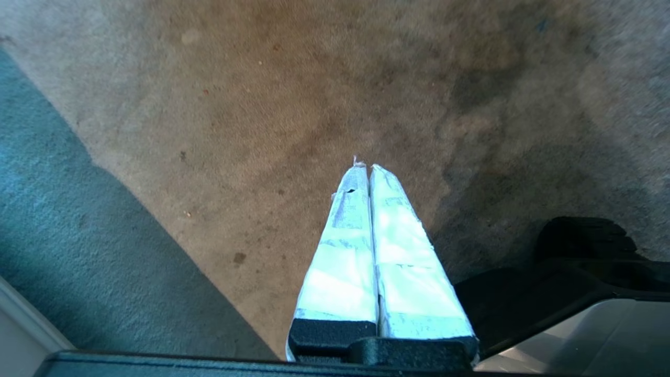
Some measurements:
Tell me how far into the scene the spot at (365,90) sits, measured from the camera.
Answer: 49.6 centimeters
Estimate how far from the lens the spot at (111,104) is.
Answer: 51.6 centimeters
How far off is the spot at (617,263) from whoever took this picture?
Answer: 35.5 centimeters
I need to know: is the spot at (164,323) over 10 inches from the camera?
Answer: yes
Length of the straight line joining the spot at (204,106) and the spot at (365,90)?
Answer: 24.2 centimeters
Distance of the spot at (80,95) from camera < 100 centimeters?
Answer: yes
